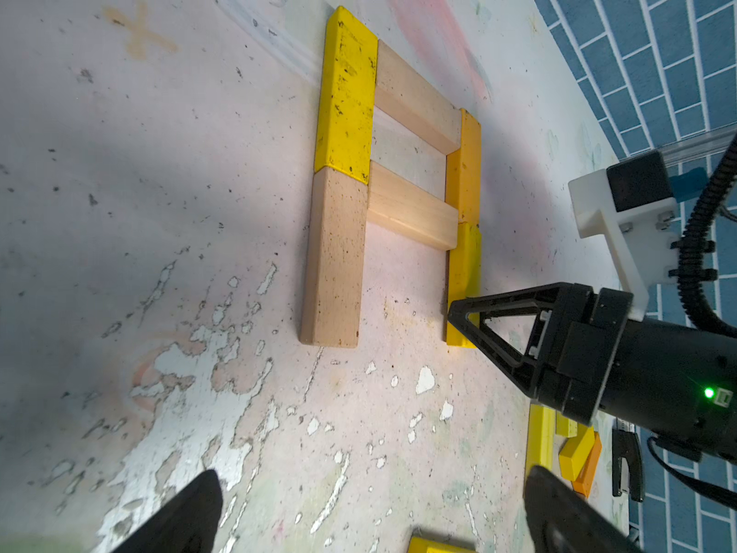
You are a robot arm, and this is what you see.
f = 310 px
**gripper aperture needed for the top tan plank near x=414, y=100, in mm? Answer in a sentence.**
The width of the top tan plank near x=414, y=100 is 38 mm.

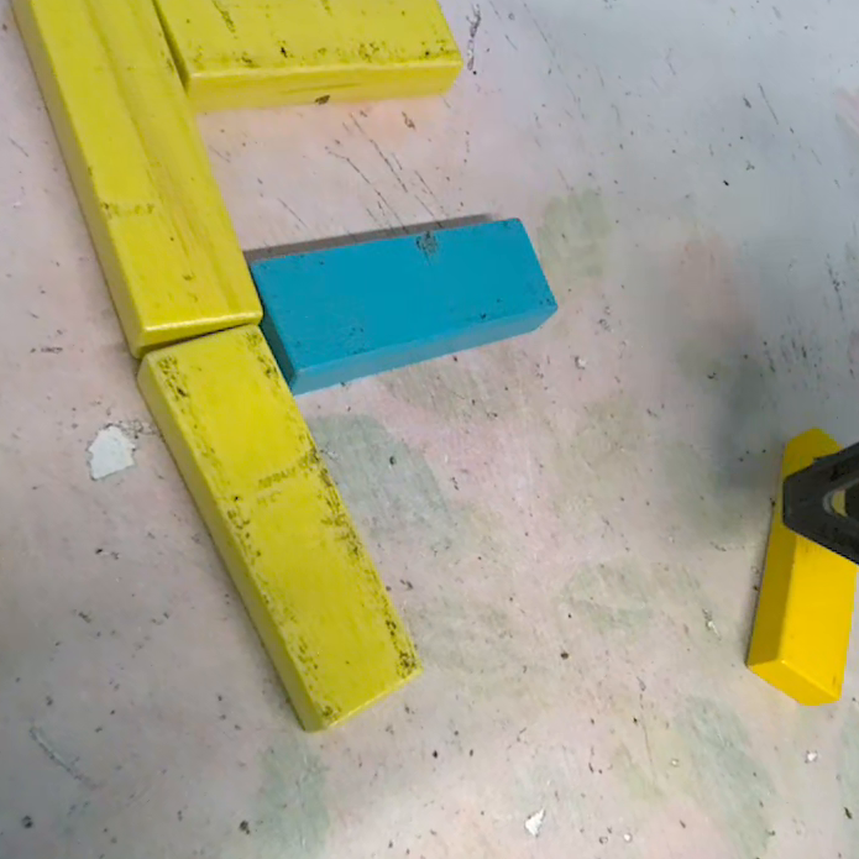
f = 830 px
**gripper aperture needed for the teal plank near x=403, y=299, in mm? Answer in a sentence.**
The width of the teal plank near x=403, y=299 is 35 mm.

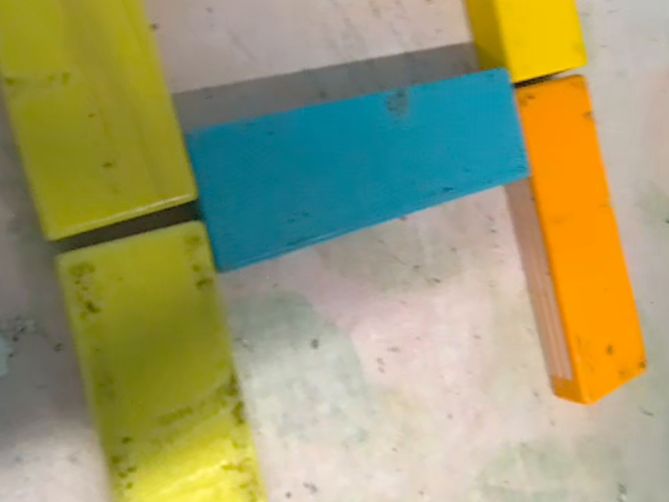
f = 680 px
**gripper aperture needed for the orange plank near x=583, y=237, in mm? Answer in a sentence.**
The width of the orange plank near x=583, y=237 is 31 mm.

